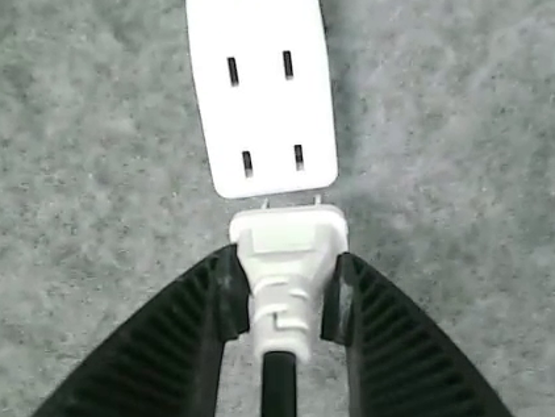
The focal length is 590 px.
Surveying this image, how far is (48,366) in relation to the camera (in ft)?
0.637

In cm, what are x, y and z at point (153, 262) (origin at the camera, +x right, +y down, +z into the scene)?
(-3.6, 1.5, 17.5)

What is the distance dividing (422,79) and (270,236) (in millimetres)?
57

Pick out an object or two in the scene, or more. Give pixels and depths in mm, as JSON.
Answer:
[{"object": "white two-prong plug", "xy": [284, 257], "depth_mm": 124}, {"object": "white outlet socket", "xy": [262, 84], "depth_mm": 131}]

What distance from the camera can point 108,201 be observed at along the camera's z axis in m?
0.165

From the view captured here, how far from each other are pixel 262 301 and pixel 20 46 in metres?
0.086

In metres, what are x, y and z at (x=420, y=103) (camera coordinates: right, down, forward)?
(0.037, -0.027, 0.150)

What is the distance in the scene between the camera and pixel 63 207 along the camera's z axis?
16.6cm

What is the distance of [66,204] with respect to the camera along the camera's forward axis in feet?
0.545

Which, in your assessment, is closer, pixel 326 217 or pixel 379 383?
pixel 379 383

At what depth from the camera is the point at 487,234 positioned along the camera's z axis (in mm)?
168

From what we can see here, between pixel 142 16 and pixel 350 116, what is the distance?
5.6cm

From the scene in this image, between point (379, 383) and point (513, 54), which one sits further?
point (513, 54)

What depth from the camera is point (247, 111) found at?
5.27 inches

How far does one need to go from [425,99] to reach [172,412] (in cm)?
9.9

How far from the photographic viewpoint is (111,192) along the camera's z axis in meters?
0.164

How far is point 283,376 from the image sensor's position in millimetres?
109
